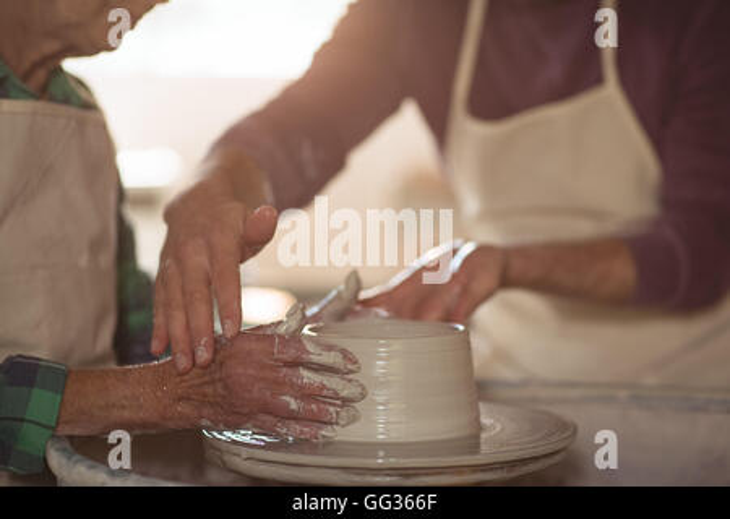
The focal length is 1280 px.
the depth at the spot at [174, 375]? Answer in cm. A rough figure will do. Digits only.
112
What's nearer the camera in this picture, the pottery wheel or the spot at [646, 151]?
pottery wheel
distance camera the white clay bowl
Answer in cm. A rough figure will do. Digits only.
113
Estimate how far the spot at [174, 375] lies from the pottery wheel seen at [404, 461] in the physical scene. Answer in cm. A rough figure will do. Digits only.
22
What's the distance to the spot at [78, 190] from the camera position? Answer in cm. A rough figure will do. Digits only.
131
what depth is the spot at [205, 278] at
Answer in cm. A rough figure will do. Digits only.
115
